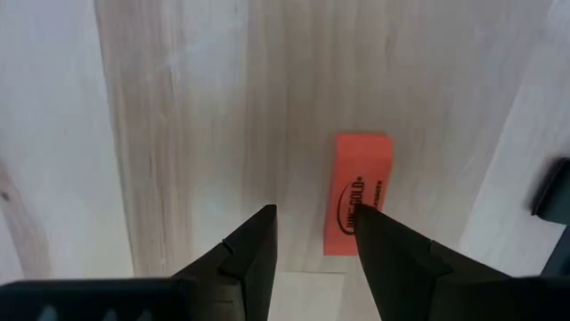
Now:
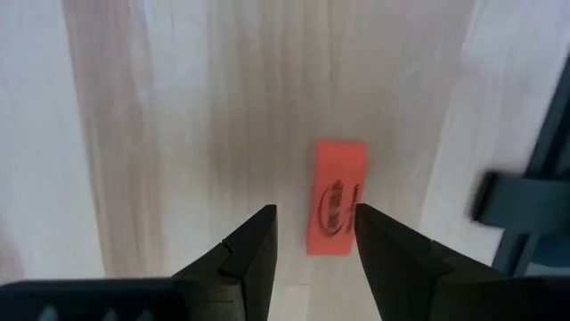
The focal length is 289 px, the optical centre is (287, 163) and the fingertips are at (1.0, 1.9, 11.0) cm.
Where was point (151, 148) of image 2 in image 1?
[180, 123]
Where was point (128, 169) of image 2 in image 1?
[156, 146]
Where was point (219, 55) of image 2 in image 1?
[259, 15]
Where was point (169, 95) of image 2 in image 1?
[201, 61]
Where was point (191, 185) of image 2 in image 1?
[219, 169]
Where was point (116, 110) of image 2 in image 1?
[144, 75]
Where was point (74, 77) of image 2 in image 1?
[97, 35]
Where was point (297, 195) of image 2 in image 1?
[318, 191]
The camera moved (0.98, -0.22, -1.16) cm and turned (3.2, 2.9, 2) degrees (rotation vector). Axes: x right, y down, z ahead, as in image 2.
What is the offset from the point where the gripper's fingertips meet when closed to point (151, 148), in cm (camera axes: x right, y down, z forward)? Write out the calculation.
Match in image 1: (180, 123)
Lens distortion: small
Without the rotation = (180, 123) rotated by (-3.2, -2.9, -2) degrees = (163, 143)
Parallax in x = 163 − 151 = 12 px
Pixels from centre = 163 − 287 = -124 px
Depth = (focal length × move right − pixels from centre × move ahead) ÷ parallax = (289 × 0.98 − (-124) × (-1.16)) ÷ 12 = (283.22 − 143.84) ÷ 12 = 139.38 ÷ 12 = 11.6 cm
Right of the camera = (x − centre x) × depth ÷ focal length = (151 − 287) × 11.6 ÷ 289 = -5.5 cm
Down from the camera = (y − centre y) × depth ÷ focal length = (148 − 163) × 11.6 ÷ 289 = -0.6 cm
From the fingertips = (right, down, depth) − fingertips = (-5.5, -0.6, 11.6) − (1.0, 1.9, 11.0) = (-6.5, -2.5, 0.6) cm
If I closed now, would that point be between the fingertips? no
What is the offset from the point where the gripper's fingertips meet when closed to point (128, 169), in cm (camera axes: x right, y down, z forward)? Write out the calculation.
Match in image 1: (156, 146)
Lens distortion: small
Without the rotation = (156, 146) rotated by (-3.2, -2.9, -2) degrees = (138, 167)
Parallax in x = 138 − 128 = 10 px
Pixels from centre = 138 − 287 = -149 px
Depth = (focal length × move right − pixels from centre × move ahead) ÷ parallax = (289 × 0.98 − (-149) × (-1.16)) ÷ 10 = (283.22 − 172.84) ÷ 10 = 110.38 ÷ 10 = 11.0 cm
Right of the camera = (x − centre x) × depth ÷ focal length = (128 − 287) × 11.0 ÷ 289 = -6.1 cm
Down from the camera = (y − centre y) × depth ÷ focal length = (169 − 163) × 11.0 ÷ 289 = 0.2 cm
From the fingertips = (right, down, depth) − fingertips = (-6.1, 0.2, 11.0) − (1.0, 1.9, 11.0) = (-7.1, -1.7, 0.0) cm
If I closed now, would that point be between the fingertips? no
